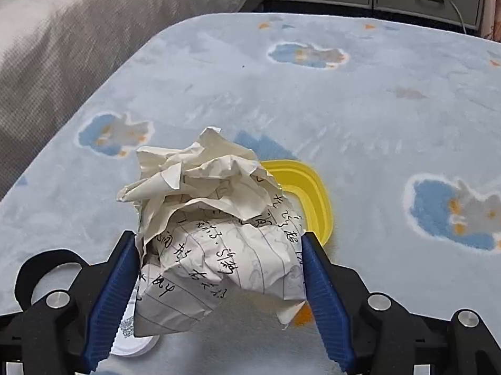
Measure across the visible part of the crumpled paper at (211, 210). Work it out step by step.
Real span: about 6.6 cm
Opposite edges: (207, 127), (216, 308)
Apparent span = sqrt((216 - 207)^2 + (308 - 127)^2) = 181 px
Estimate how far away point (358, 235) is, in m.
0.178
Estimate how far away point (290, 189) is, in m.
0.207
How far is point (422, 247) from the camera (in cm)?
16.1
